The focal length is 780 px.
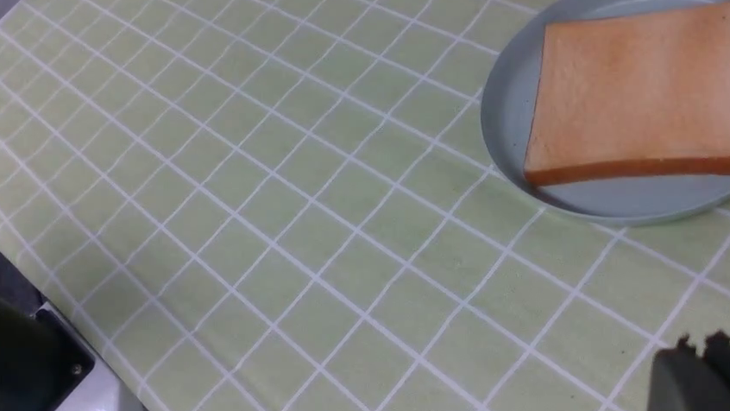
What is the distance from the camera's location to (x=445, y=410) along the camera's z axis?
15.98 inches

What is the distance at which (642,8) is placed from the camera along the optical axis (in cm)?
48.8

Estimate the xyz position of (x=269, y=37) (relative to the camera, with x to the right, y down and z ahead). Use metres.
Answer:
(-0.079, -0.139, 0.654)

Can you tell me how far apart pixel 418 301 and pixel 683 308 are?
143mm

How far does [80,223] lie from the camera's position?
61.9 centimetres

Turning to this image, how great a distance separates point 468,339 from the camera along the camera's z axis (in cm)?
42.3

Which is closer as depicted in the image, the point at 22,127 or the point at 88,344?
the point at 88,344

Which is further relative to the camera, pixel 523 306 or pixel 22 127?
pixel 22 127

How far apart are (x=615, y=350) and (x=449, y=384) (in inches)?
3.46

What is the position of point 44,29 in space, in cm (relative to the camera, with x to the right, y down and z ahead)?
(-32.8, -18.0, 82.3)

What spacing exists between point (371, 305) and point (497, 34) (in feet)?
0.70

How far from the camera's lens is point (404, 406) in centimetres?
41.7

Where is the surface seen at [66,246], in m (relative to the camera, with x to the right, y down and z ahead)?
(-0.228, 0.032, 0.609)

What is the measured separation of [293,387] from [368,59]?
0.26 metres

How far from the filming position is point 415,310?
447 millimetres

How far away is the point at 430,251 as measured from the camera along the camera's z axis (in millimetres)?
465

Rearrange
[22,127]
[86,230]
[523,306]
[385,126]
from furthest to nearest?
[22,127] → [86,230] → [385,126] → [523,306]

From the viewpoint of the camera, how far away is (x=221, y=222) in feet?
1.82

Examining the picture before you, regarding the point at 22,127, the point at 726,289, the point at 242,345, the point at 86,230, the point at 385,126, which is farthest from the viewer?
the point at 22,127

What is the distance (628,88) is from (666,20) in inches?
2.18

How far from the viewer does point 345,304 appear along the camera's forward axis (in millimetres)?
470

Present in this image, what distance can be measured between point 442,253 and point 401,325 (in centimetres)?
5.0

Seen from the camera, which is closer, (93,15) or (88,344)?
(88,344)
